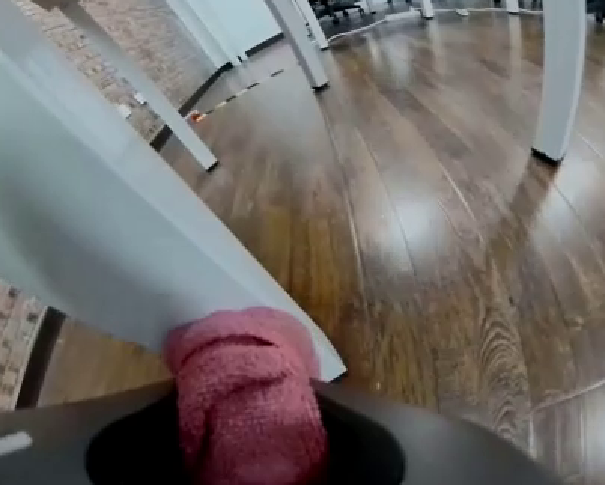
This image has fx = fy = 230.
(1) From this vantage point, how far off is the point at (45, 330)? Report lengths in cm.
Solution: About 51.2cm.
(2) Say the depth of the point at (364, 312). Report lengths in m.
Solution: About 0.283m.
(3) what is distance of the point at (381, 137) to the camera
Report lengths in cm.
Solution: About 47.4cm.
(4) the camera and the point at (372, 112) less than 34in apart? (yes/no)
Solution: Yes.
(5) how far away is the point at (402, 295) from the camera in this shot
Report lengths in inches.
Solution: About 11.0in.
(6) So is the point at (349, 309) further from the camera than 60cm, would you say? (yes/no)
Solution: No.
